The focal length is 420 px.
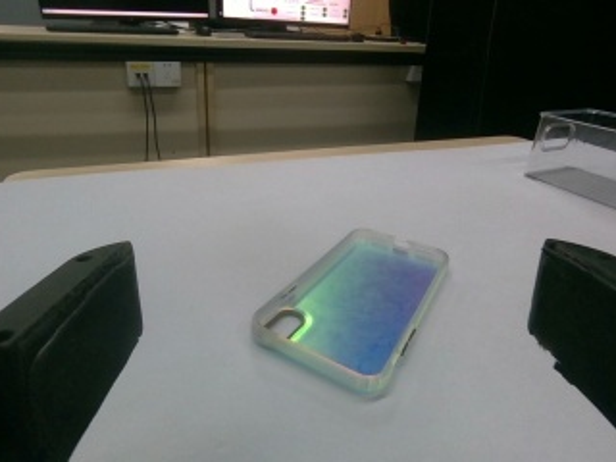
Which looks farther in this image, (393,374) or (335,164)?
(335,164)

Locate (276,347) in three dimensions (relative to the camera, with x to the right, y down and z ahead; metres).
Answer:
(-0.017, 0.061, 0.219)

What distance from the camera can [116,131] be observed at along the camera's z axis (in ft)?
4.528

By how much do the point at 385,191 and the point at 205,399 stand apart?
11.55 inches

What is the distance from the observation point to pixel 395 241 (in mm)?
319

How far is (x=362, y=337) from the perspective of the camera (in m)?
0.230

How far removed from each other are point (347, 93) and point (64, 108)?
1062 mm

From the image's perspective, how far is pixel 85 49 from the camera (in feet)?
4.050

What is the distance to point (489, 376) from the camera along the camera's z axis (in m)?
0.213

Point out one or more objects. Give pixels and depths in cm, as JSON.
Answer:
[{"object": "case", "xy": [357, 312], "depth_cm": 24.8}]

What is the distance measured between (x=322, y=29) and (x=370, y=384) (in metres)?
1.940

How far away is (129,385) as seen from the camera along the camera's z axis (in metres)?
0.190

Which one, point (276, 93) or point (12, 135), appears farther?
point (276, 93)

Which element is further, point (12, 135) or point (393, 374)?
point (12, 135)

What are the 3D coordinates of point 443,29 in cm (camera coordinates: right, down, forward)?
(44.4, -65.9, 137.8)

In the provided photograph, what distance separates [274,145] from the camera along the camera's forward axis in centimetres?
171.1

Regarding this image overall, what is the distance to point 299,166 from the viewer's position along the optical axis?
0.471 metres

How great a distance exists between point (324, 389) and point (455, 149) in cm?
45.9
